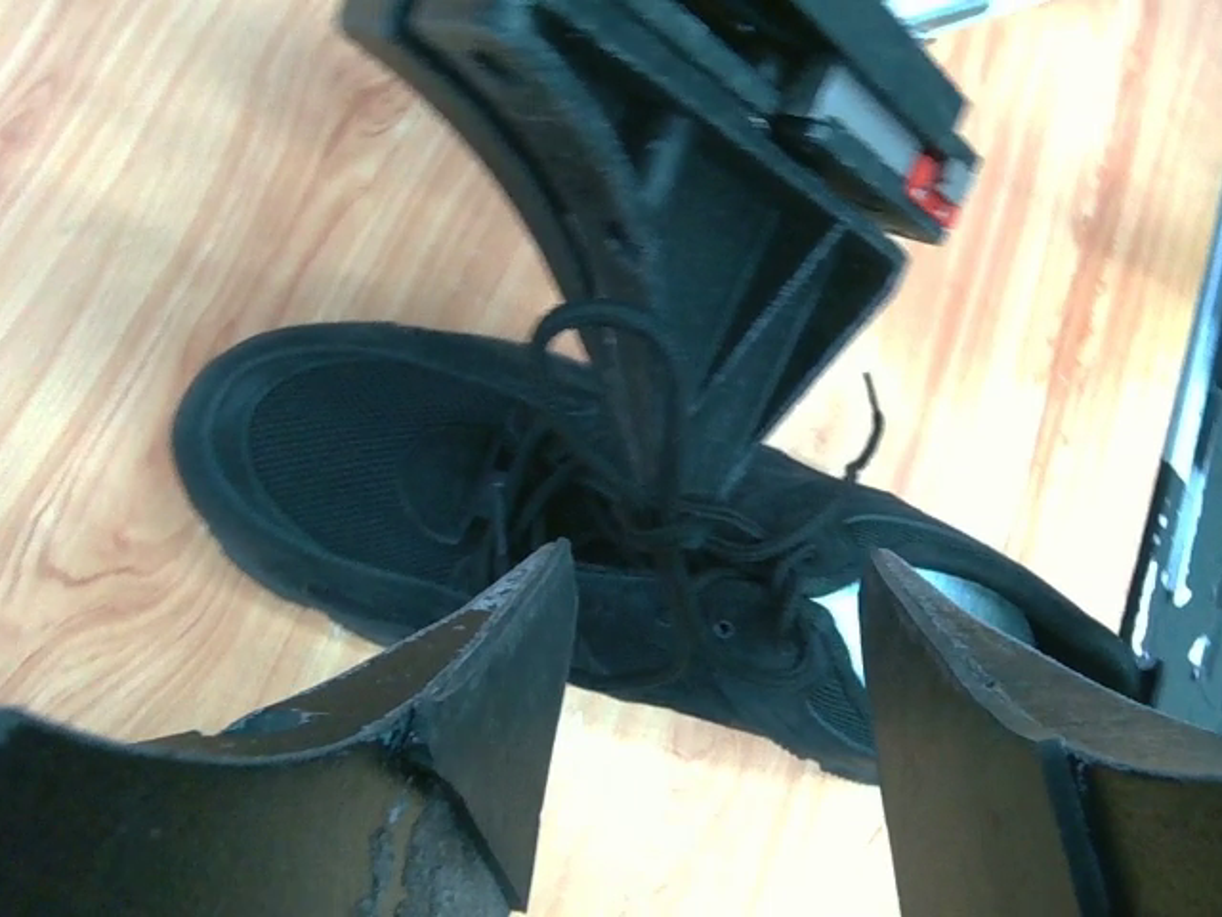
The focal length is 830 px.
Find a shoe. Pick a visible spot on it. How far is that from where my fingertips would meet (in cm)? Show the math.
Where the fingertips would meet: pixel (717, 563), depth: about 14.9 cm
Shoe: pixel (392, 449), depth: about 21.1 cm
Forward = object depth - fingertip depth = 21.1 - 14.9 = 6.2 cm
Right of the fingertips: about -8.4 cm
Down from the fingertips: about -2.2 cm
Distance = sqrt(forward^2 + right^2 + down^2) = sqrt(6.2^2 + (-8.4)^2 + (-2.2)^2) = 10.7 cm
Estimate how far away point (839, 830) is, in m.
0.308
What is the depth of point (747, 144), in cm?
12.9
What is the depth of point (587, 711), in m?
0.283
